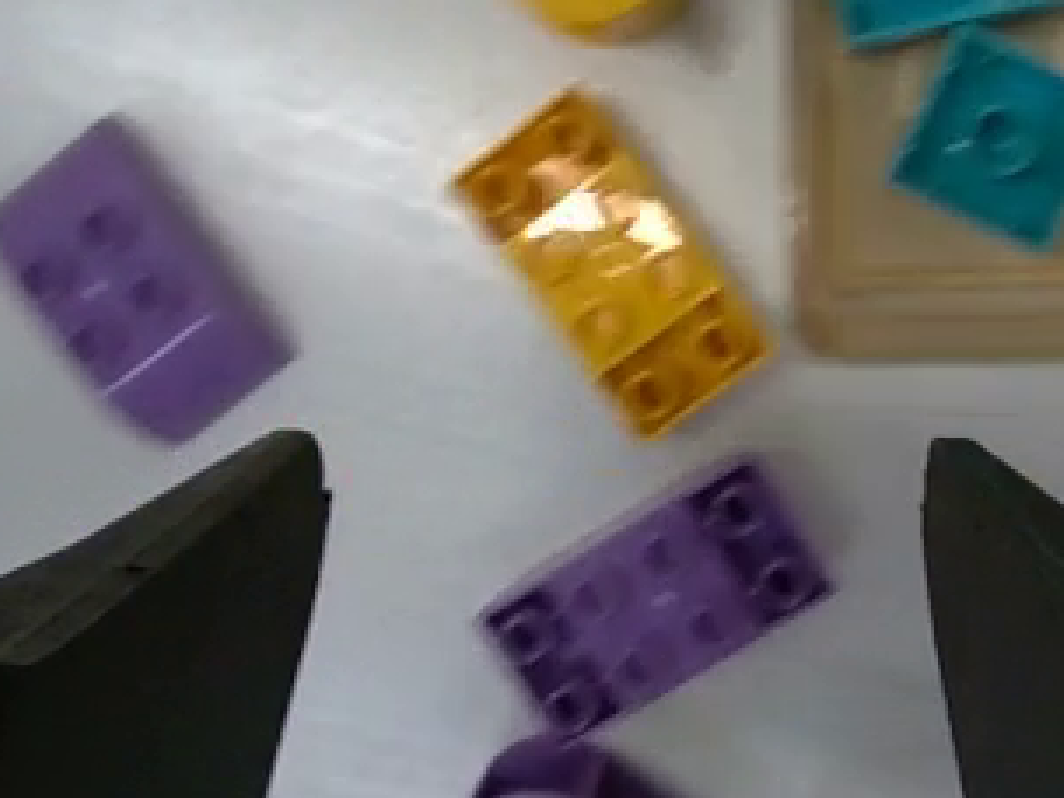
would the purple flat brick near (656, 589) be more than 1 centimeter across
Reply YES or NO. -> YES
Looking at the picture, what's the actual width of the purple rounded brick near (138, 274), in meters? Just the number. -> 0.035
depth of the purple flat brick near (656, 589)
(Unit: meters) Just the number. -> 0.260
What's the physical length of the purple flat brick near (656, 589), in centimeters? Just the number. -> 6.1
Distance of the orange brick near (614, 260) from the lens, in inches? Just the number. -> 10.2
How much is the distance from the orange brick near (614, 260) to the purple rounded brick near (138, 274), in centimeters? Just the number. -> 9.1
